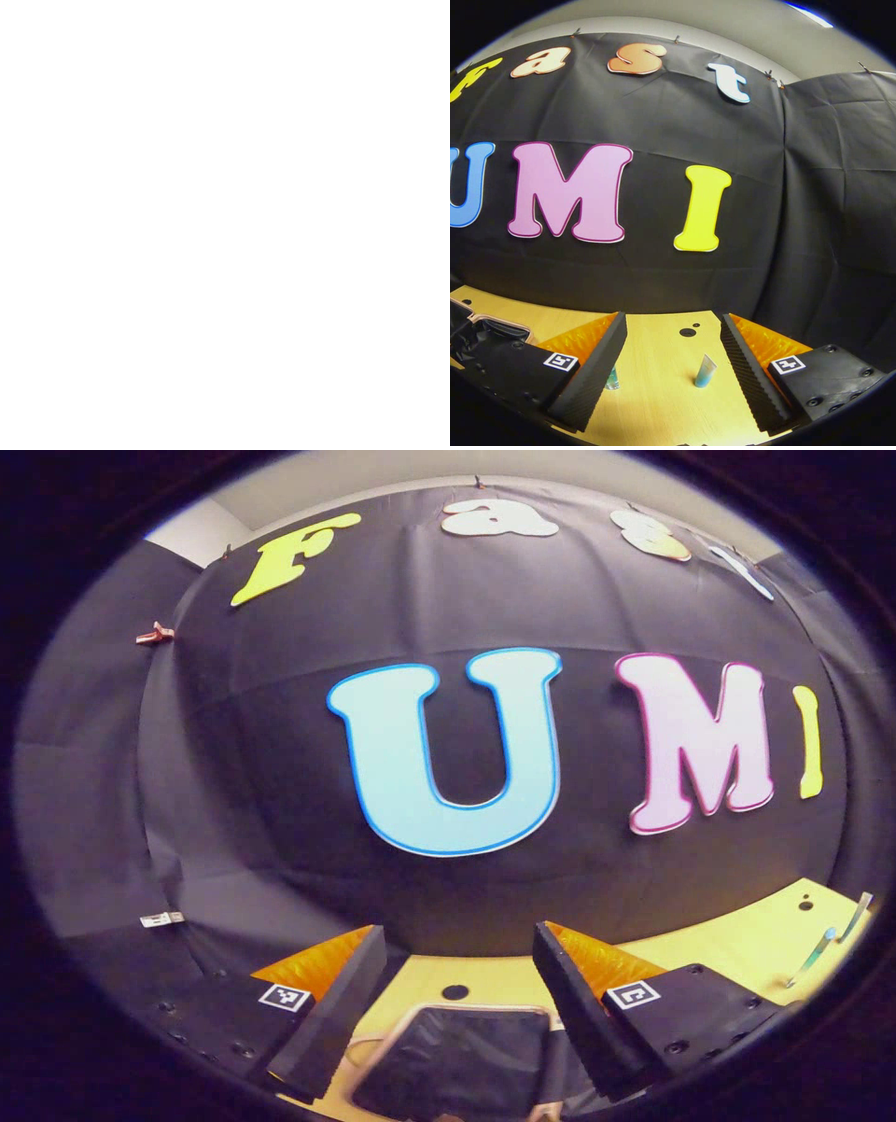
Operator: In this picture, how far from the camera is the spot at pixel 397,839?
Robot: 45.3 cm or so.
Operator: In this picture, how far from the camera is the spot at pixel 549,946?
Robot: 10.5 cm or so.
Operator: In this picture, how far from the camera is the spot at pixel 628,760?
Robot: 39.5 cm or so.
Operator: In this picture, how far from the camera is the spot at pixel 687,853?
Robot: 39.4 cm or so.
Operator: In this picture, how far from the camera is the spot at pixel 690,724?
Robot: 35.8 cm or so.
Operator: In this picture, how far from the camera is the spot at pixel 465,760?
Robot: 42.6 cm or so.
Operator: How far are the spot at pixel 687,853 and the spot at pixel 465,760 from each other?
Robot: Estimated: 44.0 cm.
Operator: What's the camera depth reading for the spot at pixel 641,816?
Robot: It's about 40.0 cm away.
